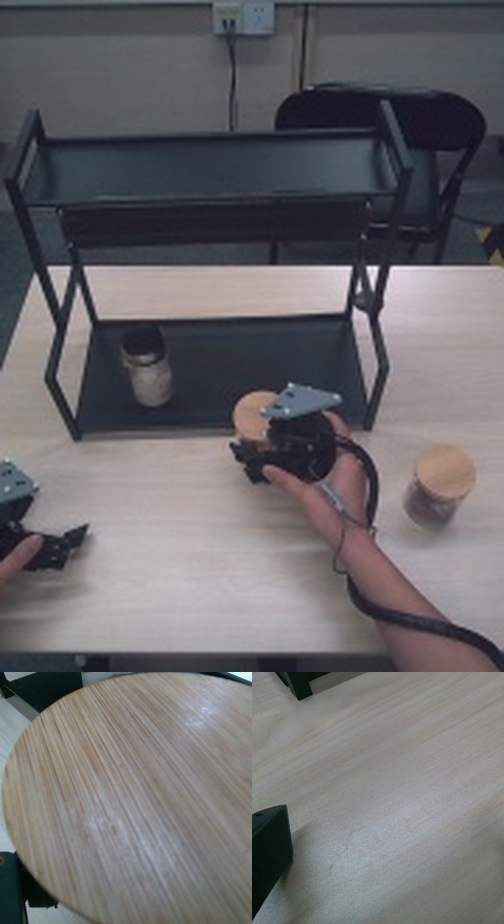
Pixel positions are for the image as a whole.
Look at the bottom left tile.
Q1. Looking at this photo, is pixel (0, 769) farther from the camera than pixel (1, 831)?
A1. Yep

Q2. how far is pixel (1, 831) from pixel (28, 695) in real life
Report lengths in inches.
A2. 5.6 inches

Q3. the depth at pixel (21, 694) in inches?
A3. 8.8 inches

Q4. Estimate the camera's range to pixel (28, 695). Report lengths in inches.
A4. 8.8 inches

Q5. From where this photo was taken, how far away is pixel (55, 689) in inches?
A5. 9.4 inches

Q6. In the actual world, pixel (21, 694) is how far from pixel (0, 769) in inches?
A6. 3.4 inches

